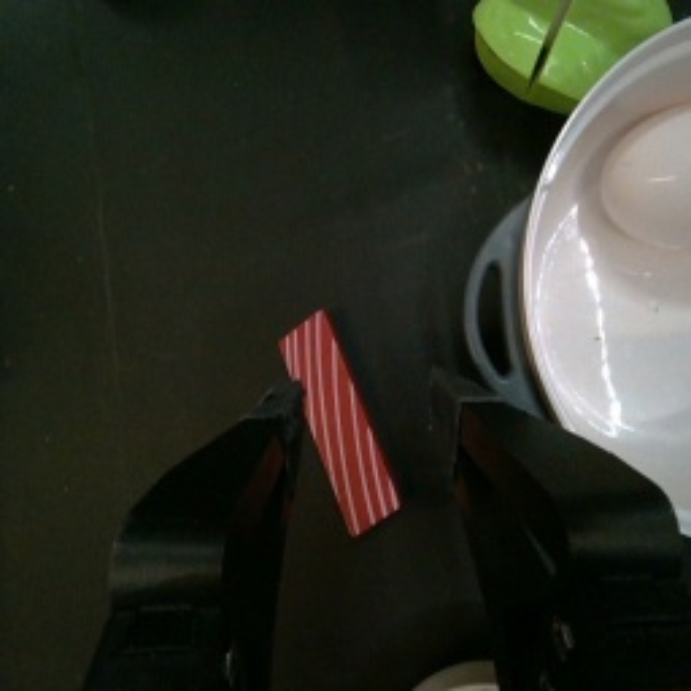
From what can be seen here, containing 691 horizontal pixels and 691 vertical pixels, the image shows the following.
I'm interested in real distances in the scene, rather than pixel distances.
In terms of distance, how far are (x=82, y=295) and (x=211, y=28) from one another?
0.131 meters

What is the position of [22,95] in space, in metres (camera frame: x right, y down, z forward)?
(-0.199, -0.117, 0.260)

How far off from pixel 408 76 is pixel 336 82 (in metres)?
0.036

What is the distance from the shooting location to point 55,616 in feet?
0.718

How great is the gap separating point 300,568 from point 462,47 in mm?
191

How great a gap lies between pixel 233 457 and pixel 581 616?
0.070m

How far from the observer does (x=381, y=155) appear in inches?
7.71

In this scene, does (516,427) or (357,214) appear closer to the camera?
(516,427)

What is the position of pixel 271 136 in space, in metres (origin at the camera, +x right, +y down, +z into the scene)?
(-0.037, -0.079, 0.212)

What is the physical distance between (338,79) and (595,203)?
12.2cm

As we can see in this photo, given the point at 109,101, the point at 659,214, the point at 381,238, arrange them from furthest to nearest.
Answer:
the point at 109,101 → the point at 381,238 → the point at 659,214

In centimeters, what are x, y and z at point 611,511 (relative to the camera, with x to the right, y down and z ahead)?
(4.6, 2.1, 7.2)

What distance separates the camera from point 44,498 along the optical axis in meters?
0.228

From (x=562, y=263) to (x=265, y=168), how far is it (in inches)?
5.52

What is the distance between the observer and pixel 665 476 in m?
0.147

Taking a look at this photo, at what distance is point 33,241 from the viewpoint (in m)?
0.248

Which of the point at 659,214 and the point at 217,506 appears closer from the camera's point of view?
the point at 217,506

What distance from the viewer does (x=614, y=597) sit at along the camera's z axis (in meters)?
0.070

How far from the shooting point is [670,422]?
6.29 inches

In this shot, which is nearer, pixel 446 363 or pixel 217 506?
pixel 217 506

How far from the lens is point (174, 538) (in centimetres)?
7.3

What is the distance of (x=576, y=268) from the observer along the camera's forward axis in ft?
0.554

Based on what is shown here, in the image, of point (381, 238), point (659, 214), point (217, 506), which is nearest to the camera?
point (217, 506)
